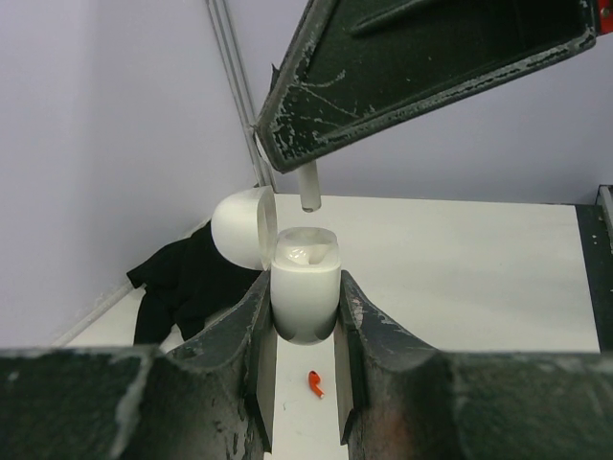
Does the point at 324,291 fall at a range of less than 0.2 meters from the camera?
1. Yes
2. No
1
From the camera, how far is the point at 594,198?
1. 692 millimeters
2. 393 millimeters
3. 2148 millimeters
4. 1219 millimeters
1
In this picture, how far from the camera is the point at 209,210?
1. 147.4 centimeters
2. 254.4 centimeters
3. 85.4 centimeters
3
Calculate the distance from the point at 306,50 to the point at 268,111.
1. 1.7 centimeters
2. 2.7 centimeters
1
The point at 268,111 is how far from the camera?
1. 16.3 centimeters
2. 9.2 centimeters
2
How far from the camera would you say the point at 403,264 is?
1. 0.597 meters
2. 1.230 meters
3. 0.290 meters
1
